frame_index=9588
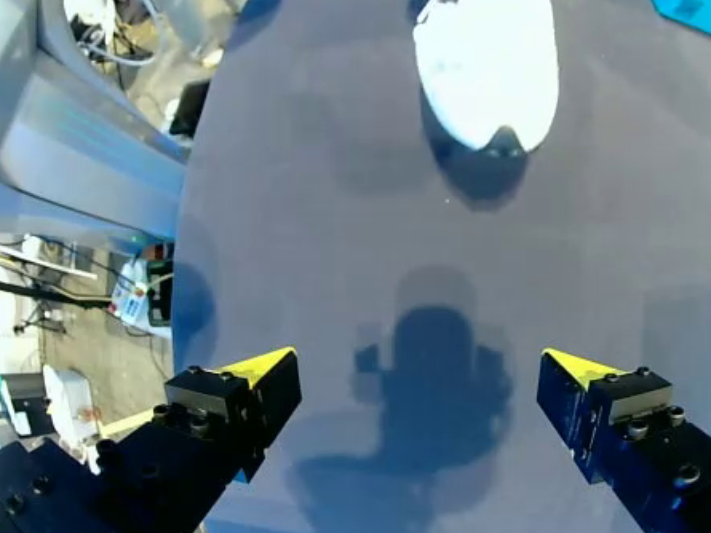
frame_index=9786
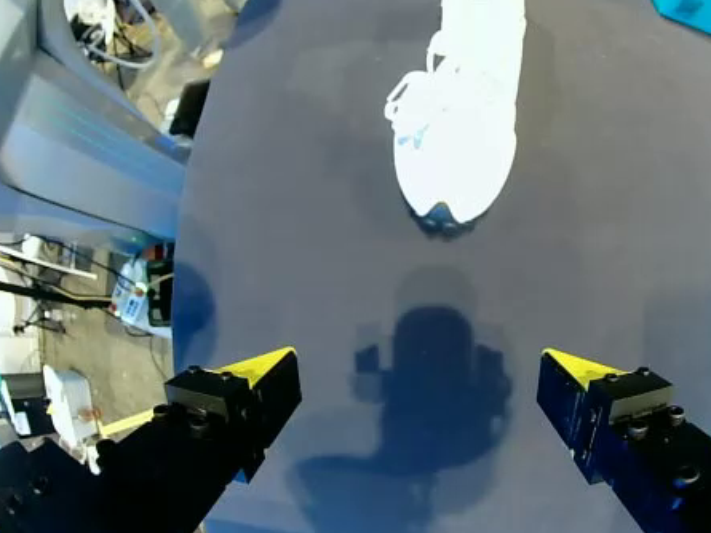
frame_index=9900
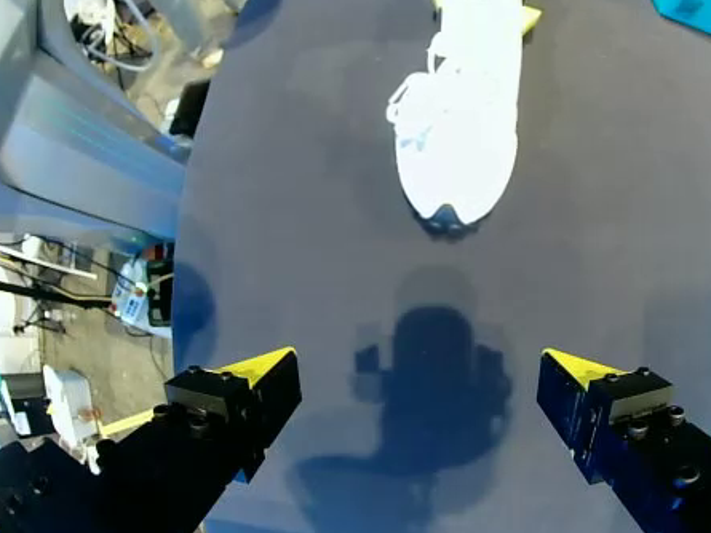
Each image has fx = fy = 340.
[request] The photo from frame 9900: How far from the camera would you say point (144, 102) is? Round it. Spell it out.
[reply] One hundred fifty-two centimetres
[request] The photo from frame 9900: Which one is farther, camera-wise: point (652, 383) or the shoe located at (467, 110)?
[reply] The shoe located at (467, 110)
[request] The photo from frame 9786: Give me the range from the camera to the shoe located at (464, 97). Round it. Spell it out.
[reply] Twenty-one centimetres
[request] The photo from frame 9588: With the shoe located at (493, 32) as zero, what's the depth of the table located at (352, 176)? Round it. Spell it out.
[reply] Fifteen centimetres
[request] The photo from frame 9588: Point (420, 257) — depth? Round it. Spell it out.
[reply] Twenty-nine centimetres
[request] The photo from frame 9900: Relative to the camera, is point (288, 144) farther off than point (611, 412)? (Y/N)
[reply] Y
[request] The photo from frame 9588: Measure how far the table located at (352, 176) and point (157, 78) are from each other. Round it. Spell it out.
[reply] One hundred ninety-nine centimetres
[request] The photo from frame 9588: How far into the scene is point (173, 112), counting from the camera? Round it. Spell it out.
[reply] Ninety-four centimetres
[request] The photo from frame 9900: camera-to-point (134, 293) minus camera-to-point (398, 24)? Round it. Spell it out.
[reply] Fifty-six centimetres
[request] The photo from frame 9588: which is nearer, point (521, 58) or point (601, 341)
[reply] Point (521, 58)
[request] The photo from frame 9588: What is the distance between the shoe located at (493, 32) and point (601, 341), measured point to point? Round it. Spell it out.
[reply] Twenty-seven centimetres
